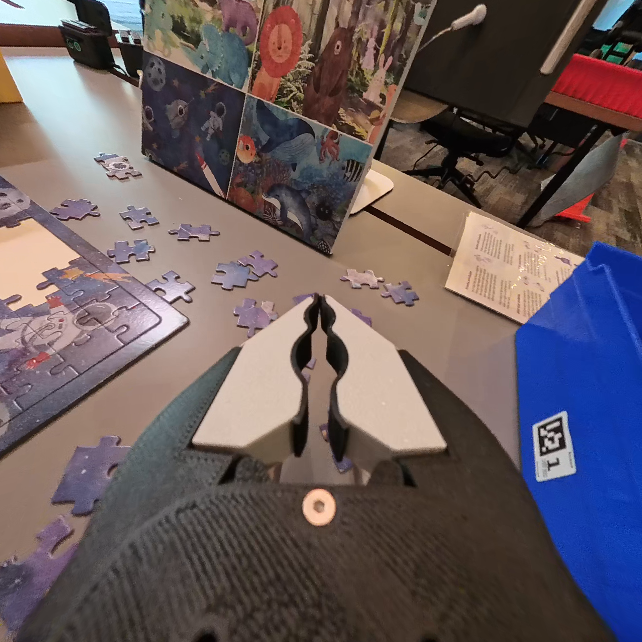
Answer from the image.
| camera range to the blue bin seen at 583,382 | 0.168 m |
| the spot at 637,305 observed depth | 0.222 m |
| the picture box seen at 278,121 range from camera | 0.278 m |
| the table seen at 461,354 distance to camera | 0.251 m |
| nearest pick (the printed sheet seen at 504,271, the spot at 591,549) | the spot at 591,549 |
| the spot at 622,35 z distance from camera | 1.186 m |
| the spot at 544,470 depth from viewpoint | 0.172 m |
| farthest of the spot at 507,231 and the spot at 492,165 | the spot at 492,165 |
